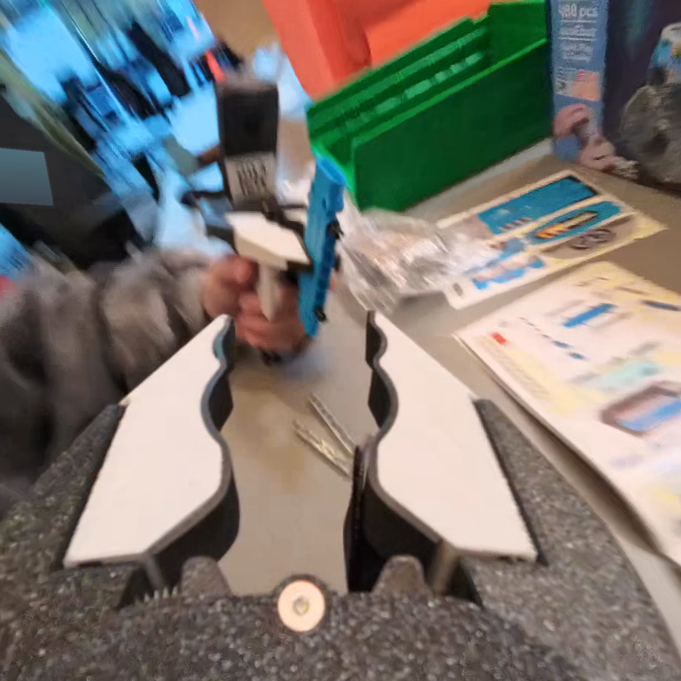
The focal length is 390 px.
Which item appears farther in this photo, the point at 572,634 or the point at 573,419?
the point at 573,419

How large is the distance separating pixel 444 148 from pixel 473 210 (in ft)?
0.249

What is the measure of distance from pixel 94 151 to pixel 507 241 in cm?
413.5

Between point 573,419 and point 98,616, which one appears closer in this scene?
point 98,616

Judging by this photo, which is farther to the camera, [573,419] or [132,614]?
[573,419]

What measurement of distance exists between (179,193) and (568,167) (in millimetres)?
656

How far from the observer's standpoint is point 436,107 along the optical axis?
409 mm

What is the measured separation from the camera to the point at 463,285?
370 millimetres

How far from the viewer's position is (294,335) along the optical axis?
31.7cm

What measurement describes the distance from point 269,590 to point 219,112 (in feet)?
1.063

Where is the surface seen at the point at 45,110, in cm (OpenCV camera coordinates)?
(-217.5, -167.5, 273.0)

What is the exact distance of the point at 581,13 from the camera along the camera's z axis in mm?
342

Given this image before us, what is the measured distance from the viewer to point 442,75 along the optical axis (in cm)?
58.5

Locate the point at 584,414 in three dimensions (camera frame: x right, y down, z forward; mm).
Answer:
(142, 44, 243)

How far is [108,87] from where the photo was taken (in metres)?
3.456

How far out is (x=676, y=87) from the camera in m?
0.309

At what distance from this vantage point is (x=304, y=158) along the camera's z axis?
2.357ft

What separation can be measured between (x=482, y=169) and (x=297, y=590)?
0.523 meters

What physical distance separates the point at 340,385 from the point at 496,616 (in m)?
0.286

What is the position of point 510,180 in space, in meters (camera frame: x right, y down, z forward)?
(0.183, -0.174, 0.457)

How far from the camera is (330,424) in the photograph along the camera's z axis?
310mm
